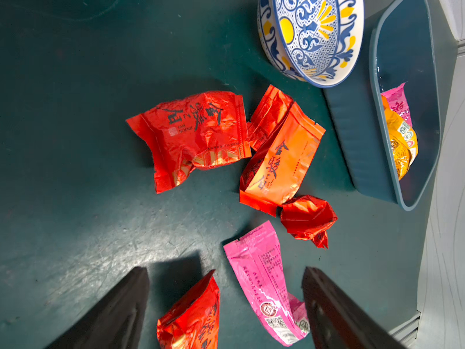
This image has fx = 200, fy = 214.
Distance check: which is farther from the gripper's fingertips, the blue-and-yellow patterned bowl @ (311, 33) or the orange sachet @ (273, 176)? blue-and-yellow patterned bowl
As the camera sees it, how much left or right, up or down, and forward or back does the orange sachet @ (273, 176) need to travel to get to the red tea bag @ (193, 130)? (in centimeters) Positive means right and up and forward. [-6.7, +3.2, -4.3]
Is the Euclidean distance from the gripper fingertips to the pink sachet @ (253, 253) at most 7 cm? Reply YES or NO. NO
